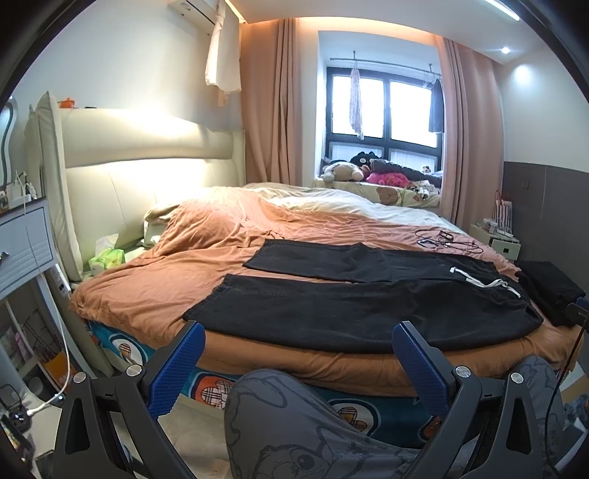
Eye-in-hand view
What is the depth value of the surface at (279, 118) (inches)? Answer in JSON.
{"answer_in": 41.5}
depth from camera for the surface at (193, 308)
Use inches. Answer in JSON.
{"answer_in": 10.8}
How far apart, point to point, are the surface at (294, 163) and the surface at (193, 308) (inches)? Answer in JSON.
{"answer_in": 40.5}
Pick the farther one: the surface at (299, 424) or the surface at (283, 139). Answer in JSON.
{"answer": "surface at (283, 139)"}
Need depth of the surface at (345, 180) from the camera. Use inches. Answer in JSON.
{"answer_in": 43.6}
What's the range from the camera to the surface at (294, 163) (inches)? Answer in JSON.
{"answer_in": 44.6}
